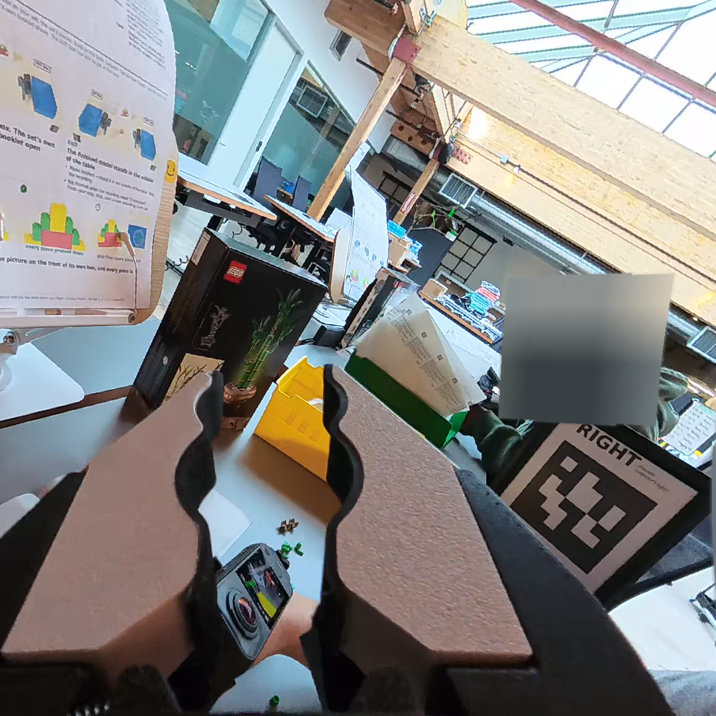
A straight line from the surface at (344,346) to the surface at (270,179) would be 402.2 cm long.
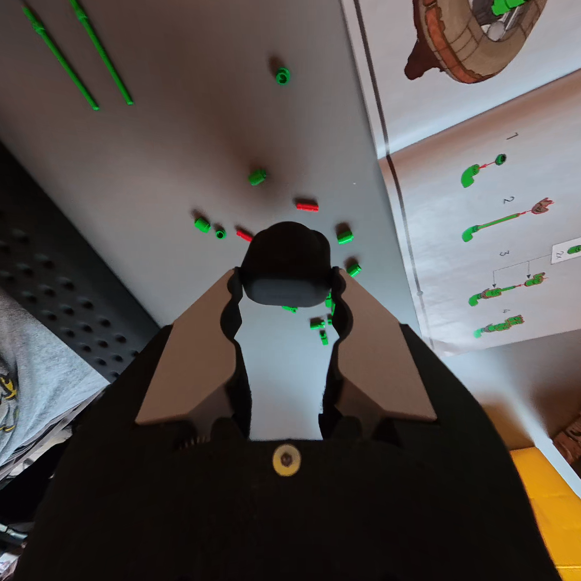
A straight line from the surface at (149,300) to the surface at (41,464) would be 216.7 cm long.
